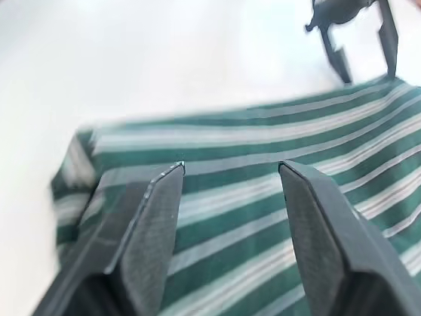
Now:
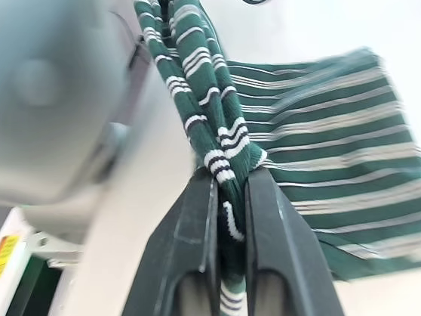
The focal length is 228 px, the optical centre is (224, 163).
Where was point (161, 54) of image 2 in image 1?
moved
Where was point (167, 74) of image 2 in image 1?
moved
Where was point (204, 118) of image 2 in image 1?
moved
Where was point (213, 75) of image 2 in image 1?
moved
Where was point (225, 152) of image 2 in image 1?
moved
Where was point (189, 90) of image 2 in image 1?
moved
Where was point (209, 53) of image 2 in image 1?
moved
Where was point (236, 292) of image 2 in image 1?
moved
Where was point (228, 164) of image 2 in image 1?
moved
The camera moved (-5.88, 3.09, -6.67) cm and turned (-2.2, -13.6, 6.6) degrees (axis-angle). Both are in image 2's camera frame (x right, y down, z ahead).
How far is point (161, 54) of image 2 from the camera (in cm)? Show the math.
Same point in image 1: it moved, so can't triangulate
Depth by eye ≈ 9.8 cm
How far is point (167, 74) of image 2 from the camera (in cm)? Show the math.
Same point in image 1: it moved, so can't triangulate
Depth by eye ≈ 9.4 cm
